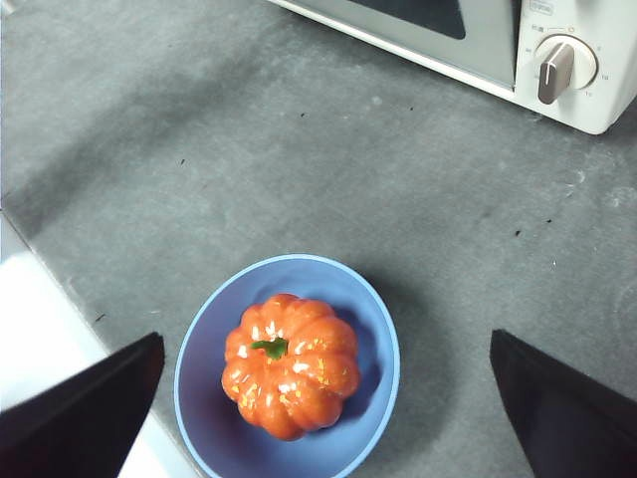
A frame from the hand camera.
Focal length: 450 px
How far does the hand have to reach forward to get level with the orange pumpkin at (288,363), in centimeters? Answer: 10.4 centimeters
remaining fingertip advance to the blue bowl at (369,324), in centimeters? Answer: 14.5 centimeters
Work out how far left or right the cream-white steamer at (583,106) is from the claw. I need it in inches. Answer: right 6.1 inches
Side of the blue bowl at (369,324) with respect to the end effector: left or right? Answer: right
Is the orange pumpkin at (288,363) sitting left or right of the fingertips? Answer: left
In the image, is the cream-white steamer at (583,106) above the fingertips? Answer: yep
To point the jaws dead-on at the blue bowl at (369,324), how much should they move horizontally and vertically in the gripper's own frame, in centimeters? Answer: right 2.7 centimeters; down 8.4 centimeters
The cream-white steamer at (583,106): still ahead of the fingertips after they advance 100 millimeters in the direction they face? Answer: yep
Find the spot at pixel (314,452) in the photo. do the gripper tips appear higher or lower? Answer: higher
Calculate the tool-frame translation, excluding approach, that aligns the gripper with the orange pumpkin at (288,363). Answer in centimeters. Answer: left 2.2 centimeters; down 8.5 centimeters
